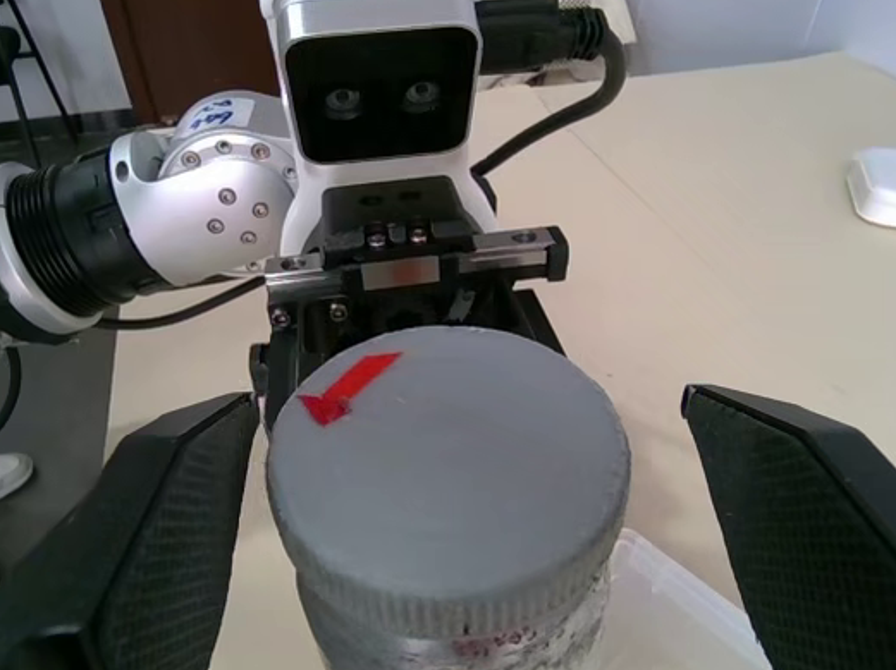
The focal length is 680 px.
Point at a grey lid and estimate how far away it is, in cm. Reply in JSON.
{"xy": [456, 507], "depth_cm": 7.7}
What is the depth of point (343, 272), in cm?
16.1
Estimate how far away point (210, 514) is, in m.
0.079
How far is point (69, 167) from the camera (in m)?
0.246
